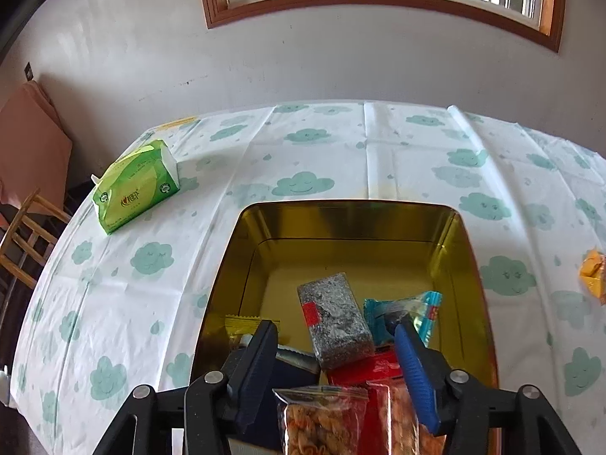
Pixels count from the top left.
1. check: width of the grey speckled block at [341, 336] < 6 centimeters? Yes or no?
yes
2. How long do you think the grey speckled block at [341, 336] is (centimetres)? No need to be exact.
6 centimeters
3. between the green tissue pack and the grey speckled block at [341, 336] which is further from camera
the green tissue pack
